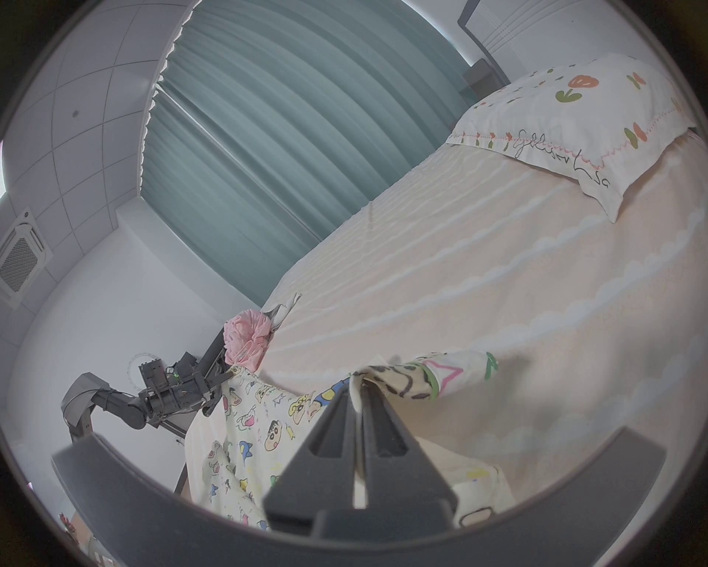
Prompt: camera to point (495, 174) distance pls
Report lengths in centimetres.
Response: 26.5 centimetres

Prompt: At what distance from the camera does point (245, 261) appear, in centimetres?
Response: 201.0 centimetres

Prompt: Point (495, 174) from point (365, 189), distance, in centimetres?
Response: 113.8 centimetres

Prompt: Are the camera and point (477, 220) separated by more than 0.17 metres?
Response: yes

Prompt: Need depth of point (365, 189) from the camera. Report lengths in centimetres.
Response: 128.3 centimetres

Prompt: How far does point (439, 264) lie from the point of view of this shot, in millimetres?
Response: 245 millimetres

